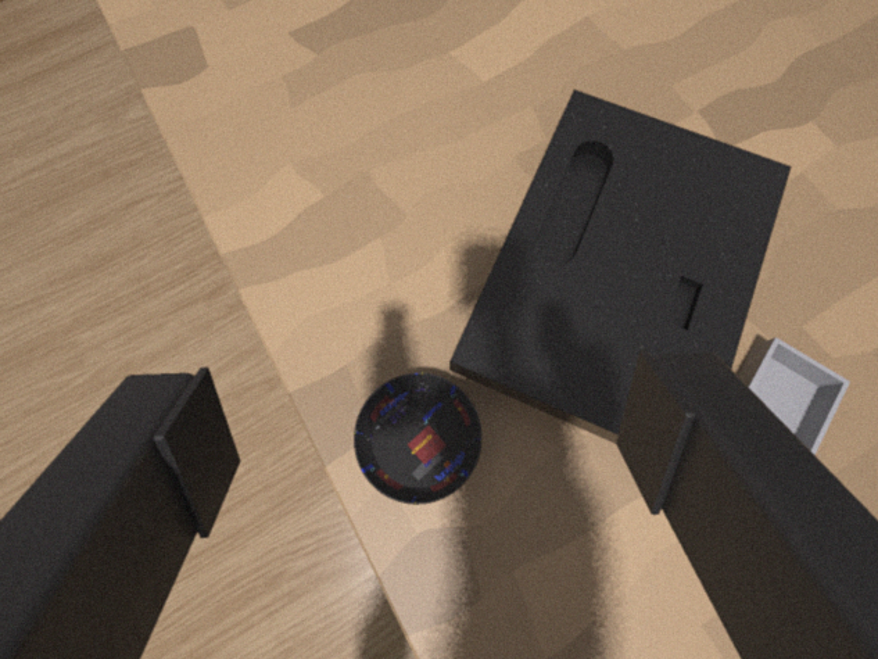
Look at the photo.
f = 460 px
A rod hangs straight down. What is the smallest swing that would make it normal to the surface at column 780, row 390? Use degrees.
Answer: 0 degrees
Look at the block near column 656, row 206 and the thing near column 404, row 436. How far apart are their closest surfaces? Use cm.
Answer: 0.9 centimeters
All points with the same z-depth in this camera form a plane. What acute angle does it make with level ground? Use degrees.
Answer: 16 degrees
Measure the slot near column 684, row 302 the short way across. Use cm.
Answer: 1.3 centimeters
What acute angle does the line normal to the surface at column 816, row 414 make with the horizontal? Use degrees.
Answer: 1 degree
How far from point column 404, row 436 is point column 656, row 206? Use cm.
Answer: 20.7 centimeters
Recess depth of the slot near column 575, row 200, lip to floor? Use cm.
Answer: 1.3 centimeters
